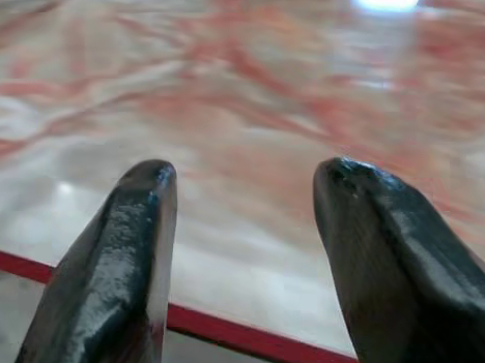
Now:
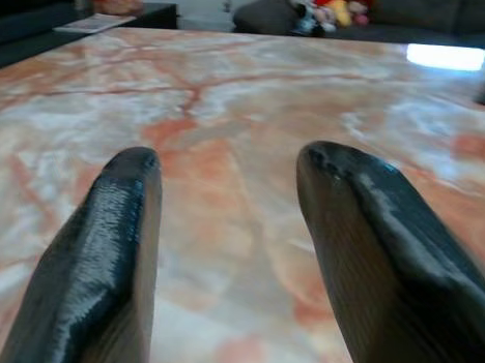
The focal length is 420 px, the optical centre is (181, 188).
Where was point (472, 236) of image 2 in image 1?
[452, 37]
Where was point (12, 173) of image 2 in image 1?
[124, 23]
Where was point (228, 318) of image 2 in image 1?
[324, 72]
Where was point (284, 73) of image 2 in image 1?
out of view
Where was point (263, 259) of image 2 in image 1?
[332, 51]
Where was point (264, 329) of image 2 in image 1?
[348, 74]
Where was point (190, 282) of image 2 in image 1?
[292, 61]
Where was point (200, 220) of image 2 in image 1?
[281, 38]
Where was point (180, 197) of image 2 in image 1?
[260, 29]
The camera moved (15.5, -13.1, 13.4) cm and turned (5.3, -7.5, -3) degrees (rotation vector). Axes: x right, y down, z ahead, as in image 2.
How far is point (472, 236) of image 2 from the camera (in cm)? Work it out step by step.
Same point in image 1: (452, 37)
Lens distortion: small
Without the rotation = (452, 37) rotated by (-5.3, 7.5, 3) degrees = (535, 83)
Parallax in y = 83 − 236 = -153 px
Pixels from centre = 83 − 188 = -105 px
Depth = (focal length × move down − pixels from centre × move ahead) / parallax = (420 × (-13.1) − (-105) × 13.4) / (-153) = (-5502 − (-1407)) / (-153) = -4095 / (-153) = 26.8 cm
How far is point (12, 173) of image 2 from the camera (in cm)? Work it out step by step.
Same point in image 1: (124, 23)
Lens distortion: small
Without the rotation = (124, 23) rotated by (-5.3, 7.5, 3) degrees = (188, 66)
Parallax in x = 188 − 12 = 176 px
Pixels from centre = 188 − 181 = 7 px
Depth = (focal length × move right − pixels from centre × move ahead) / parallax = (420 × 15.5 − 7 × 13.4) / 176 = (6510 − 93.8) / 176 = 6416.2 / 176 = 36.5 cm
